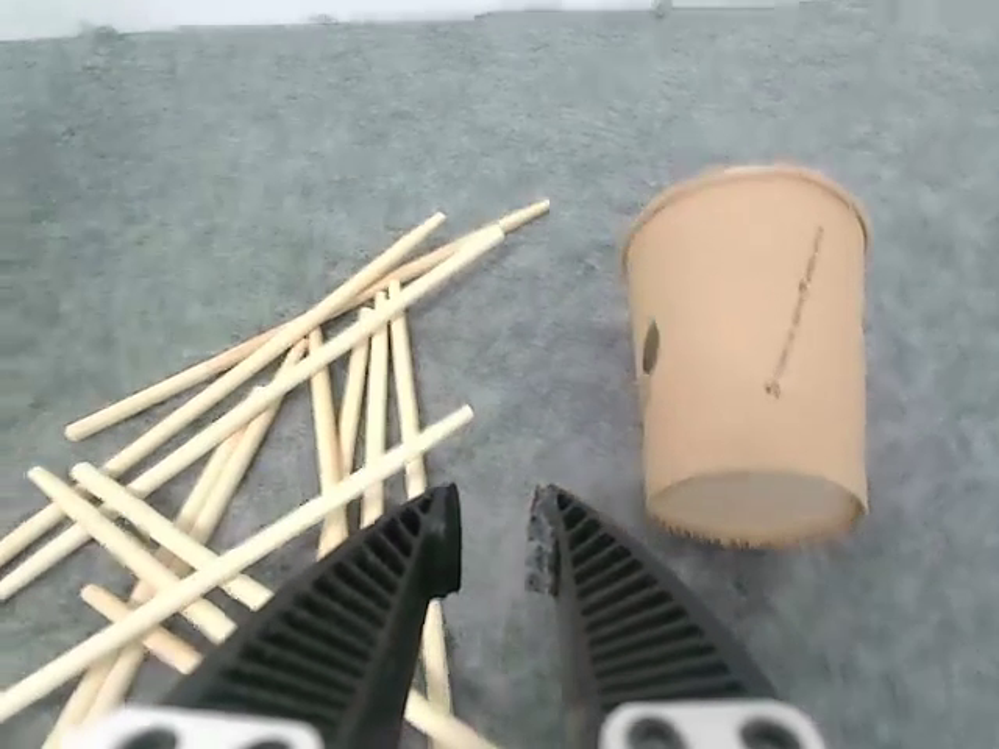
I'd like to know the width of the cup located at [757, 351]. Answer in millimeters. My estimate is 58 mm.
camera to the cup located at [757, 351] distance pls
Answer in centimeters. About 16.7 cm from the camera.
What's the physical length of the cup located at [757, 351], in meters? Somewhere around 0.098 m.
